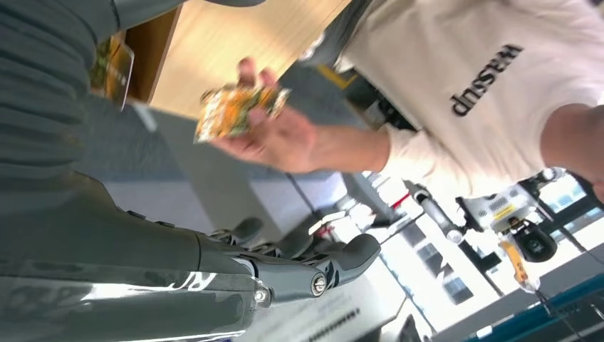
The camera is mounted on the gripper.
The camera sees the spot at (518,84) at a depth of 0.581 meters.
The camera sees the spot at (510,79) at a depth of 0.585 meters.
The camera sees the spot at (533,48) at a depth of 0.568 meters.
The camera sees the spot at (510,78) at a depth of 0.585 meters.
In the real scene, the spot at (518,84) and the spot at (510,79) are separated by 0.017 meters, point to point.
